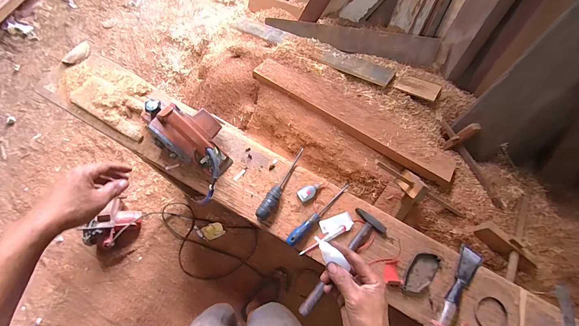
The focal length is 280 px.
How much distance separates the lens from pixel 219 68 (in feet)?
4.083

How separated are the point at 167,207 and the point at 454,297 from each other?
1.208m

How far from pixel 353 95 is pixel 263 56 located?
15.92 inches

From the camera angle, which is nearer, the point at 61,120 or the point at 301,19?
the point at 301,19

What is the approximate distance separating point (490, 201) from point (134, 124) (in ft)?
3.693

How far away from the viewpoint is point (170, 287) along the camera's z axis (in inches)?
50.73

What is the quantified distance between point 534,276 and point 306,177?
2.534 ft

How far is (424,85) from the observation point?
106.0cm

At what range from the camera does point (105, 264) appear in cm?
129.2

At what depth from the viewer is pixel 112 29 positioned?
1741mm

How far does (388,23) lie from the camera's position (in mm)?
1154

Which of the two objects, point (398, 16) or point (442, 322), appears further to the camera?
point (398, 16)

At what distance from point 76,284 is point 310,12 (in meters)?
1.618

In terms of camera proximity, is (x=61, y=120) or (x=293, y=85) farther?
(x=61, y=120)

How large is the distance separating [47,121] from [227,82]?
115.2 cm

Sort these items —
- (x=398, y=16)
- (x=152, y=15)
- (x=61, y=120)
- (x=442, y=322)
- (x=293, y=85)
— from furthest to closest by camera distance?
(x=152, y=15) > (x=61, y=120) > (x=398, y=16) > (x=293, y=85) > (x=442, y=322)

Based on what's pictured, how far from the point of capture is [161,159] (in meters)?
0.788

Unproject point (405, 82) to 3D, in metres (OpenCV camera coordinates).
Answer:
(0.442, -0.306, 1.065)

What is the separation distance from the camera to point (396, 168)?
0.936 m

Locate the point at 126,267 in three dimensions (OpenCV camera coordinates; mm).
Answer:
(-760, 486, 1298)

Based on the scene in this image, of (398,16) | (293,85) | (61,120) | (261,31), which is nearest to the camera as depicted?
(293,85)

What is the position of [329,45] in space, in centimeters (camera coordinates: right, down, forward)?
(17.1, -49.7, 118.1)

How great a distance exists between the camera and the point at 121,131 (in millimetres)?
785
